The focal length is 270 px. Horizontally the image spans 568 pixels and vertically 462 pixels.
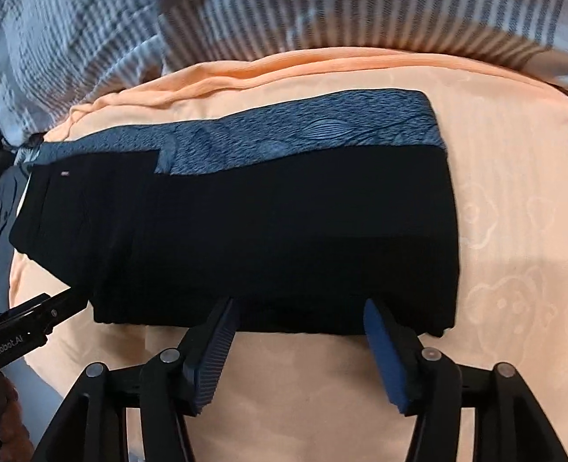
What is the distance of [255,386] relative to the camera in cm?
16.3

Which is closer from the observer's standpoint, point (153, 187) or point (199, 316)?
point (199, 316)

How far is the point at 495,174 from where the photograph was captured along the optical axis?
0.506 feet

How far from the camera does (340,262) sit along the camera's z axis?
0.506 feet

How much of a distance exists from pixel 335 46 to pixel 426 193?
6.87 inches

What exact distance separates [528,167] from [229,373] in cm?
27.7

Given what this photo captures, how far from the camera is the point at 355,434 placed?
0.14m

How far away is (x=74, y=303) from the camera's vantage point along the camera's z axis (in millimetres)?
151

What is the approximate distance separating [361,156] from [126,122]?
0.30m

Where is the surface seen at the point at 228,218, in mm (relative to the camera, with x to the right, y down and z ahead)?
(-38, -8, 185)

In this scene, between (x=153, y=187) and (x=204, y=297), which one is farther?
(x=153, y=187)

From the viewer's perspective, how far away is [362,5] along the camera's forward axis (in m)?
0.16

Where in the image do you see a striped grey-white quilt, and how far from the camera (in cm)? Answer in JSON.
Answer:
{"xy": [351, 11], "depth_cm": 16.8}

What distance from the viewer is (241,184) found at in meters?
0.19

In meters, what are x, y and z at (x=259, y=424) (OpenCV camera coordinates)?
(-0.019, 0.133, 0.154)

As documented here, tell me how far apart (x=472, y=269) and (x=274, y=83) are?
0.784ft

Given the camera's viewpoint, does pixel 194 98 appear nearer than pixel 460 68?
No

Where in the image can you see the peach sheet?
(550,263)

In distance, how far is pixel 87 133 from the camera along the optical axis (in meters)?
0.32
